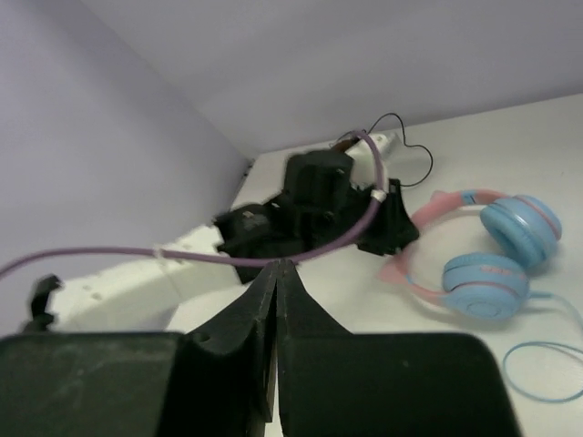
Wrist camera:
Operator: Suppose the picture is drawn on a screen starting at its bottom row. Which shows up first, the ear cup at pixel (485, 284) or the pink headband?
A. the ear cup B. the pink headband
Robot: A
Operator: Measured horizontally, which side edge of the photo is a longer distance from the pink headband: left or right?
A. right B. left
Robot: B
Operator: Would nudging the camera leftward bring the ear cup closer to the middle of the view?
A. no B. yes
Robot: A
